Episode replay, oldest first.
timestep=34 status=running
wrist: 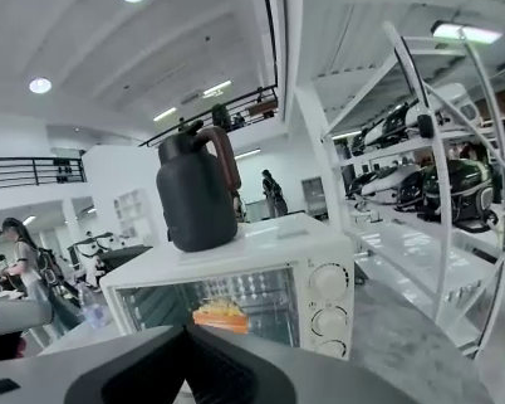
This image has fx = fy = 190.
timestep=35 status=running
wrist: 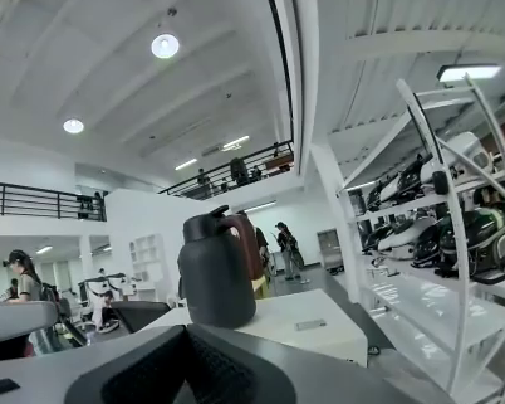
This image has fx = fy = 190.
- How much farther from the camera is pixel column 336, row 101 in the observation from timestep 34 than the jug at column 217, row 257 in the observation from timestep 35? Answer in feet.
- 12.0 feet
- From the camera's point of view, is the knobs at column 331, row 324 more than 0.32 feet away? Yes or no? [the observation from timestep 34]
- Yes
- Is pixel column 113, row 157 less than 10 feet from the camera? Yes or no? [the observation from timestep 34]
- No
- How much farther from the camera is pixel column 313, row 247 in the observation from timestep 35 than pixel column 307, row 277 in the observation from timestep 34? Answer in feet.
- 16.1 feet
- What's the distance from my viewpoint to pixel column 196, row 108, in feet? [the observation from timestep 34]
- 18.4 feet
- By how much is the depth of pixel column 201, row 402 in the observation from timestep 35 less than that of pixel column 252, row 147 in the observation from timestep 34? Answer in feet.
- 17.3 feet
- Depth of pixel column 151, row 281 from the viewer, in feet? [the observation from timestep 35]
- 12.3 feet
